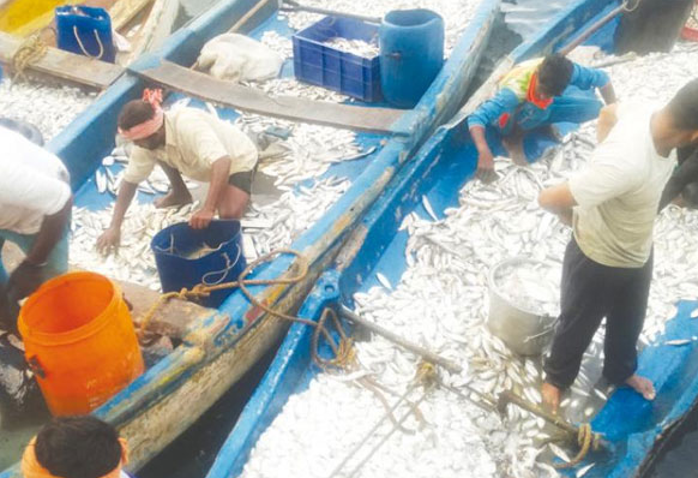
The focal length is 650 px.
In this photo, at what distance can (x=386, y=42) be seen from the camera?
6.66m

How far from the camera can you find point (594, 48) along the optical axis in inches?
313

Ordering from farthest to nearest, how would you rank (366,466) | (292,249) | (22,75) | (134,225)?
(22,75) > (134,225) > (292,249) > (366,466)

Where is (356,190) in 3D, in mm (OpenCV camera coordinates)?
(60, -396, 5365)

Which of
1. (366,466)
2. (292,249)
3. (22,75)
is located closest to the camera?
(366,466)

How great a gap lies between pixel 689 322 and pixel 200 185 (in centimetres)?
424

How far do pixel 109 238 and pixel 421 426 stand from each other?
2.96m

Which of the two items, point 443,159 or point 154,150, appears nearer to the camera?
point 154,150

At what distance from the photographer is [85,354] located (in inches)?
142

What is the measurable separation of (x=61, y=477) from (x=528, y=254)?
13.0 ft

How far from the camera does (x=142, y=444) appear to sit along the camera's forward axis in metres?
4.15

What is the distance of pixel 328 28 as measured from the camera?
8.04 metres

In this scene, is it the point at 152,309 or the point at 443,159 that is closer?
the point at 152,309

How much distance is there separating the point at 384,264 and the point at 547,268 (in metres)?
1.26

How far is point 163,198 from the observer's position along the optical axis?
5.89 metres

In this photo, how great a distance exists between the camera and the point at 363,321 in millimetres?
4654

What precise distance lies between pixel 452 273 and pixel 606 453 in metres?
1.78

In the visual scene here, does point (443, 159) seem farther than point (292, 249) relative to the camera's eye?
Yes

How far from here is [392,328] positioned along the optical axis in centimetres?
479

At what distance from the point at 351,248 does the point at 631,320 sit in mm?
2023

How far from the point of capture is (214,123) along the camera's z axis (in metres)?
5.37

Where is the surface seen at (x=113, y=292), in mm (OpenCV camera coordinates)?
(-1400, 317, 3815)

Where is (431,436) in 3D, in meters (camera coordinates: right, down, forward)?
(0.51, 1.24, 4.13)
